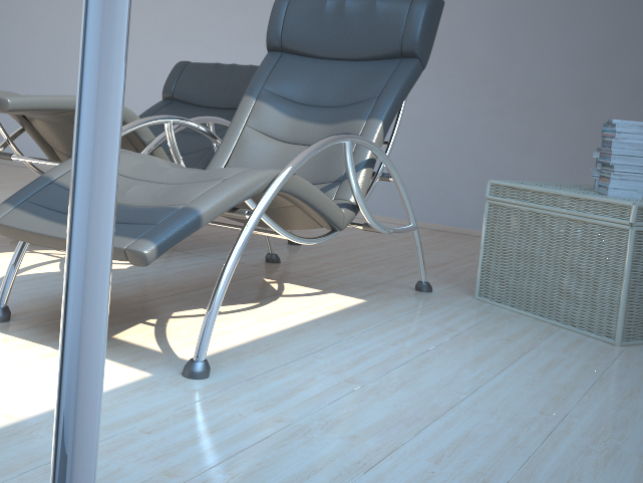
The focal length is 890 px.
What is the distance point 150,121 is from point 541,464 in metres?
1.88

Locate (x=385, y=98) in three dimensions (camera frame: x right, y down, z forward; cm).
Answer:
(25, -55, 345)

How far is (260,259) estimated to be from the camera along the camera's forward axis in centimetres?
430

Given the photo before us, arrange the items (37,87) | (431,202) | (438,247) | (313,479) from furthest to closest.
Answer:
1. (37,87)
2. (431,202)
3. (438,247)
4. (313,479)

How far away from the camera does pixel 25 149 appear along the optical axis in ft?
25.7

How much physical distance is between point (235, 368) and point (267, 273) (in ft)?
4.80

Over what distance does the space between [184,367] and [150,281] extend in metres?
1.13

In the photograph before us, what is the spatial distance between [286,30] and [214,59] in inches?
124

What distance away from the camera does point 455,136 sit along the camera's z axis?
602cm

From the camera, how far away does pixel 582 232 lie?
3408 mm

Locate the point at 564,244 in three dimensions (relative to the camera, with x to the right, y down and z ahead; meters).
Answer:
(0.92, 0.01, 3.48)

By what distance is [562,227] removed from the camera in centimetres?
349

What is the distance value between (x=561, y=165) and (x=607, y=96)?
1.64ft

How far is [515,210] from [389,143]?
1.96ft

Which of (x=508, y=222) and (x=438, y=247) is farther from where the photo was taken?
(x=438, y=247)

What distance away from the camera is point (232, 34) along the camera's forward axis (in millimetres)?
6746

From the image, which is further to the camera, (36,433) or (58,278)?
(58,278)

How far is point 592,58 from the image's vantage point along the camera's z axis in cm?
559

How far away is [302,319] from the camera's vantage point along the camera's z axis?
10.4 feet

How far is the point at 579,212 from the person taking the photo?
341 cm

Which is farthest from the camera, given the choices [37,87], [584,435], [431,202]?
[37,87]

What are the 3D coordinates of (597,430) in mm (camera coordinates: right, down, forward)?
(689, 471, 2334)

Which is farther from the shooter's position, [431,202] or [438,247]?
[431,202]
